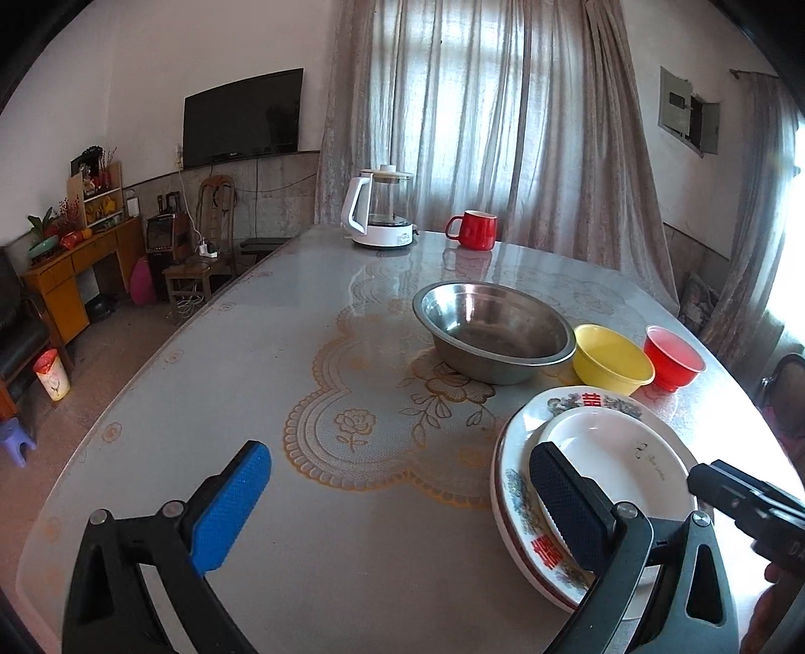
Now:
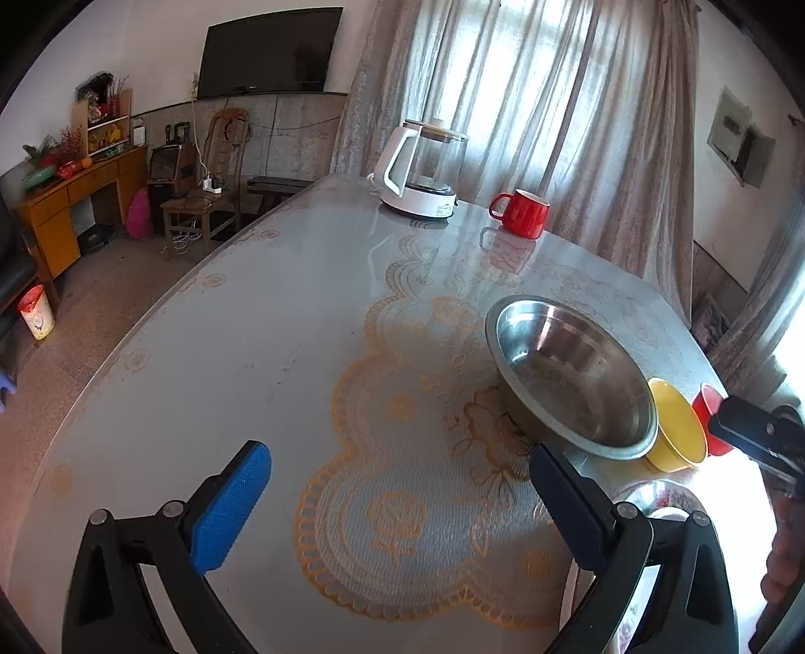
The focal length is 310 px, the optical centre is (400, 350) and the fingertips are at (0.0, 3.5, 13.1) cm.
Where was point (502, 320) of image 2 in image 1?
[428, 300]
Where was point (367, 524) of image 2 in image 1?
[334, 426]
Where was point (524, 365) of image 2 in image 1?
[457, 331]
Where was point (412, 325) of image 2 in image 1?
[371, 317]
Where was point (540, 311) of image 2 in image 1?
[460, 290]
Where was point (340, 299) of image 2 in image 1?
[319, 308]
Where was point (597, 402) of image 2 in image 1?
[521, 340]
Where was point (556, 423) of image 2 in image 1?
[474, 349]
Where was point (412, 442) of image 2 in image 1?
[368, 381]
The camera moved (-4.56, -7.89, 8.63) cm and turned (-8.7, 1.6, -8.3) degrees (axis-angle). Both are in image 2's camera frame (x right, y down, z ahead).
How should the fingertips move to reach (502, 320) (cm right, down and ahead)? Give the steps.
Match in image 1: (428, 300)
Lens distortion: small
Corrected for the turn = (428, 300) rotated by (8.7, -1.6, 8.3) degrees = (431, 255)
Parallax in x = 431 - 502 = -71 px
Pixels from centre = 431 - 400 = 31 px
Depth = (focal length * move right - pixels from centre * move ahead) / parallax = (310 * (-4.56) - 31 * 8.63) / (-71) = (-1413.6 - 267.53) / (-71) = -1681.13 / (-71) = 23.7 cm
Right of the camera ≈ 8.1 cm
Down from the camera ≈ -2.4 cm
Offset = (right, down, depth) - fingertips = (8.1, -2.4, 23.7) - (0.0, 3.5, 13.1) = (8.1, -5.9, 10.6) cm
Between the fingers? no
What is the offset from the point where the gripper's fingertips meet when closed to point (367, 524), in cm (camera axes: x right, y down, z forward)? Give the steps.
Match in image 1: (334, 426)
Lens distortion: too large to triangulate
Depth ≈ 14.9 cm
Right of the camera ≈ -1.8 cm
Down from the camera ≈ 9.4 cm
Offset = (right, down, depth) - fingertips = (-1.8, 9.4, 14.9) - (0.0, 3.5, 13.1) = (-1.8, 5.9, 1.8) cm
Between the fingers? no
